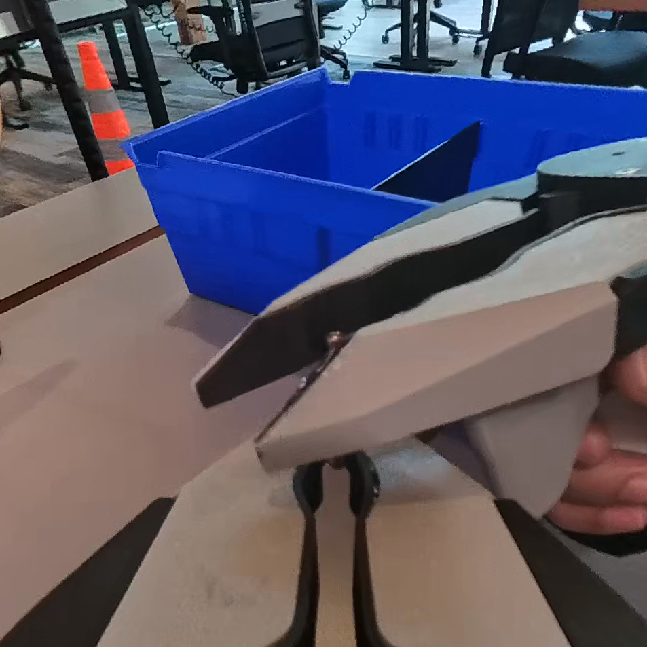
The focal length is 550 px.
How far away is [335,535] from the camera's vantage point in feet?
0.74

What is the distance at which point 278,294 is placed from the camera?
36.0 cm

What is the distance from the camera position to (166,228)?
0.39m

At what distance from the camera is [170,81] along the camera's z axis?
4.79 meters

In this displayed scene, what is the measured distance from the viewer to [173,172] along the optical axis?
349 mm

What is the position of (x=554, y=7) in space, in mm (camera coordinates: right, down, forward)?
(827, -1064, 2222)

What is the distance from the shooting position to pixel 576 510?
0.16m

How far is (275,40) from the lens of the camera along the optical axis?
3.06 metres

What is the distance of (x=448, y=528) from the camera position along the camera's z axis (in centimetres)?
8.4

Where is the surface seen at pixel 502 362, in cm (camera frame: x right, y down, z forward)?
(3.0, 0.7, 9.1)

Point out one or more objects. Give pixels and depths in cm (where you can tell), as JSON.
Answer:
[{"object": "screw", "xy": [337, 341]}, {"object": "blue bin", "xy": [251, 233], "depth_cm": 33.9}]
